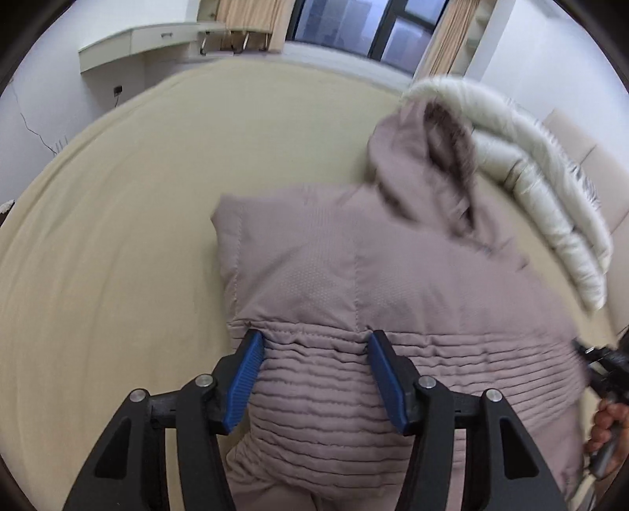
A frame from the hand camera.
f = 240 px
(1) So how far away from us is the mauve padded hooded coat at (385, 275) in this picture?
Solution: Approximately 0.133 m
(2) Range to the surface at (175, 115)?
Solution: Approximately 0.328 m
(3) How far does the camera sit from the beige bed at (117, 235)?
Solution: Approximately 0.165 m
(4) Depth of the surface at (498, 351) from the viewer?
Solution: Approximately 0.126 m
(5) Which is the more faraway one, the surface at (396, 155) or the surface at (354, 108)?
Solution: The surface at (354, 108)
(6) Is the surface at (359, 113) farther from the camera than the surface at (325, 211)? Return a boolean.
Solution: True
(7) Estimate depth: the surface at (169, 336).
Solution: Approximately 0.119 m
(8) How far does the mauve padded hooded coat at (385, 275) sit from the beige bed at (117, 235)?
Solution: Approximately 0.227 m
